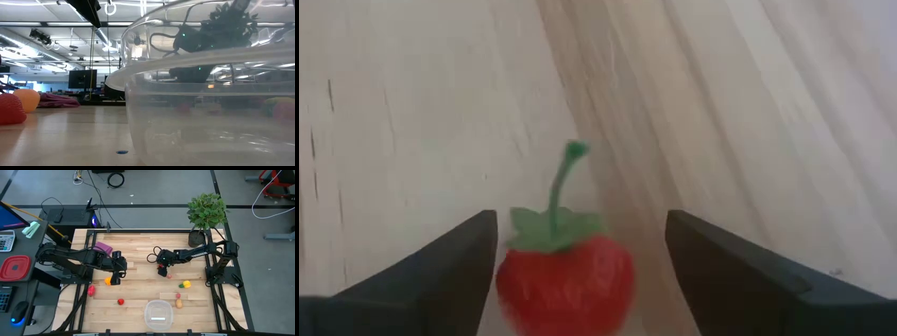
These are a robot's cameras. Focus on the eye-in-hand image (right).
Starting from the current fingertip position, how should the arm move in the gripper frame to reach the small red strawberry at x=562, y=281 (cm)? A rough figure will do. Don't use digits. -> left one centimetre; down one centimetre; back two centimetres
